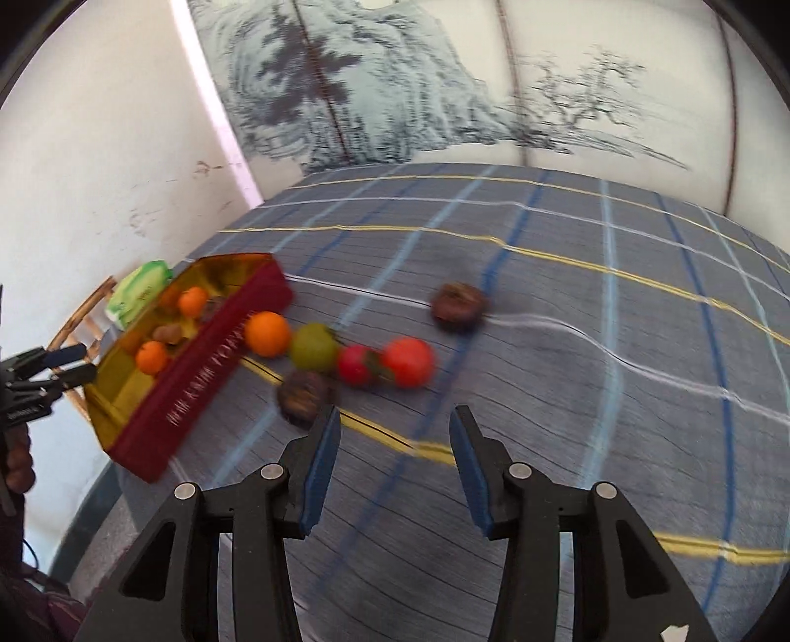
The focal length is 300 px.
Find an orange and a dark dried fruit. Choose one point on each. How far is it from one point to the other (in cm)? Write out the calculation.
Orange: at (267, 331), depth: about 21.9 cm
Dark dried fruit: at (459, 306), depth: about 20.1 cm
Offset in the image plane: about 14.2 cm
Depth offset = 21.9 - 20.1 = 1.8 cm
Straight-line distance = sqrt(offset in the image plane^2 + depth offset^2) = sqrt(14.2^2 + 1.8^2) = 14.3 cm
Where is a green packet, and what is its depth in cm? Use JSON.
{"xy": [143, 291], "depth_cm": 37.3}
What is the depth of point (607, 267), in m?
0.227
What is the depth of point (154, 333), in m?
0.284
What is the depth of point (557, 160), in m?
0.510
